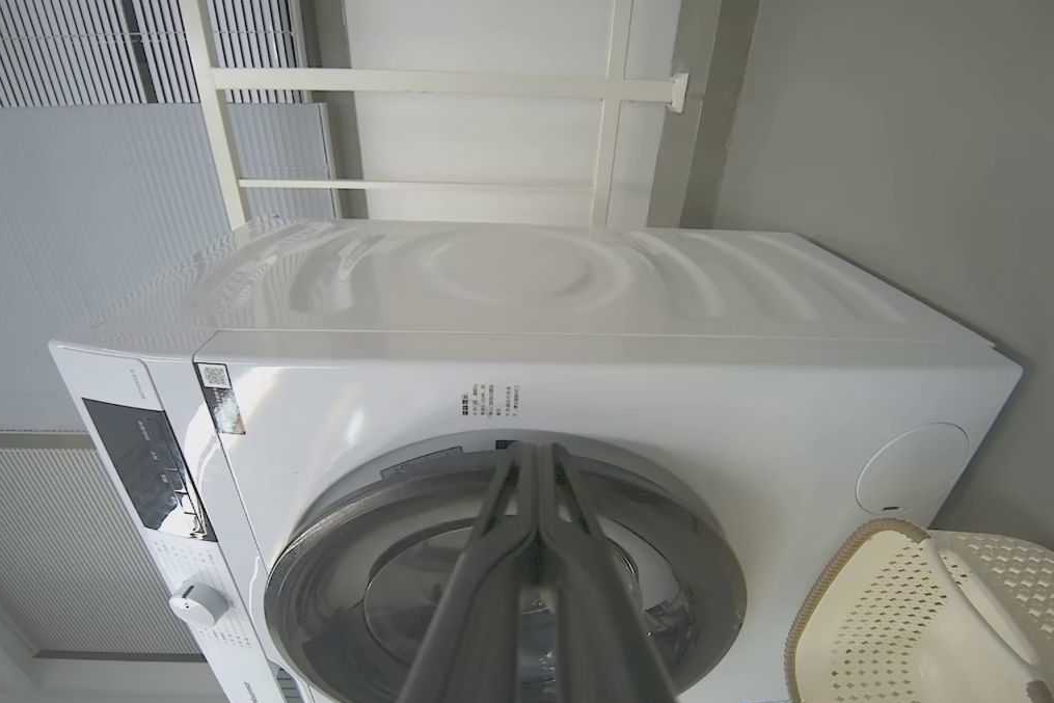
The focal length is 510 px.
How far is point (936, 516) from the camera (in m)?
0.503
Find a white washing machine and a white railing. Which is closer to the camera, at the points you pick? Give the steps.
White washing machine: pixel (307, 382), depth: about 38.4 cm
White railing: pixel (612, 89), depth: about 98.6 cm
Compare the depths: 38.4 < 98.6
Answer: white washing machine
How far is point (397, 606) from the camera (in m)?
0.520
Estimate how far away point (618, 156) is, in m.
1.090
